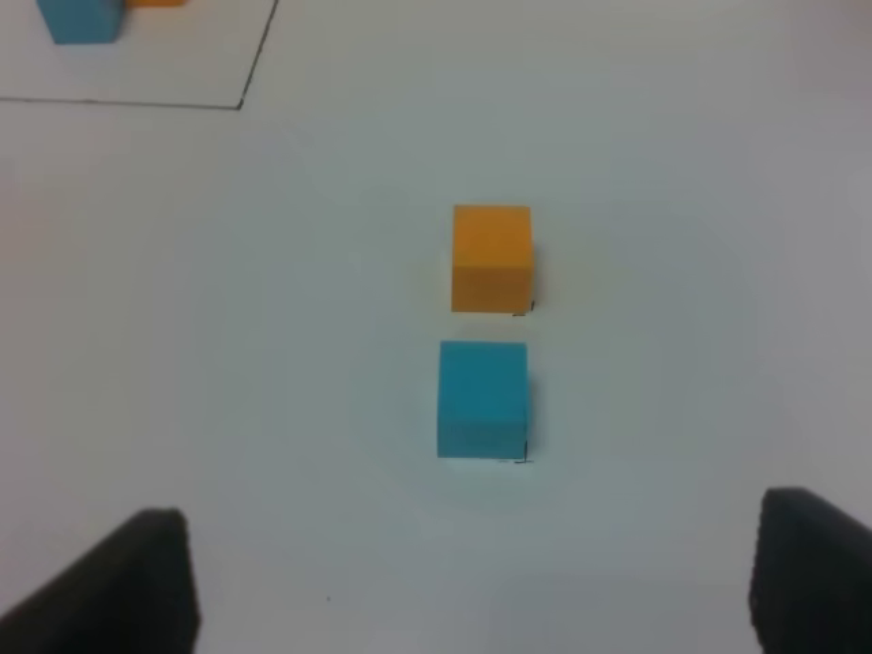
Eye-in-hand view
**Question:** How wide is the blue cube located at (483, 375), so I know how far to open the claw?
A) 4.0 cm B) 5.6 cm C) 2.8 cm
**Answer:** A) 4.0 cm

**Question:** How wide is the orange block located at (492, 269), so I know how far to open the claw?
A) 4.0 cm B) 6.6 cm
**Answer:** A) 4.0 cm

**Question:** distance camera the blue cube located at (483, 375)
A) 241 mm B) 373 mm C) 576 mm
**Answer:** B) 373 mm

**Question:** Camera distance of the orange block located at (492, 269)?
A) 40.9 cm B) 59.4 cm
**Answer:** A) 40.9 cm

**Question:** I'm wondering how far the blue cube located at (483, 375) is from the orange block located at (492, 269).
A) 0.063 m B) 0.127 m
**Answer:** A) 0.063 m

